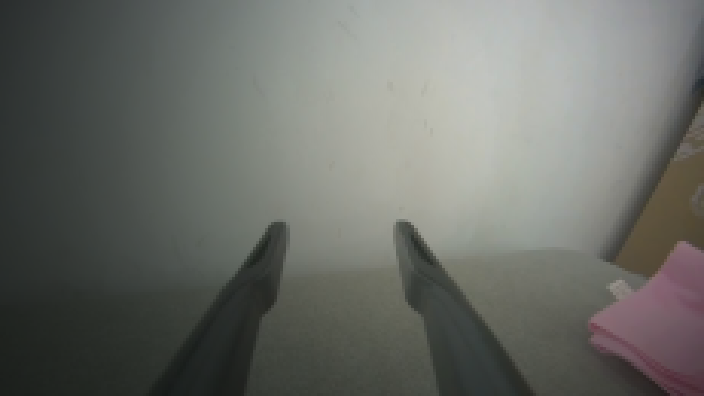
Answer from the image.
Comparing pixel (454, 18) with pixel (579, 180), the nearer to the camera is pixel (454, 18).
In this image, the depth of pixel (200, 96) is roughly 345 mm.
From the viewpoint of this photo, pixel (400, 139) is 467 mm away.
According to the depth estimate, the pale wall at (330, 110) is 408 mm from the camera.
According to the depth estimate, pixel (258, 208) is 427 mm from the camera.
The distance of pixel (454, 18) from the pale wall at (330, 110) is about 247 mm.
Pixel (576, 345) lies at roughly 279 mm from the camera.
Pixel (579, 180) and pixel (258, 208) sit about 802 mm from each other.
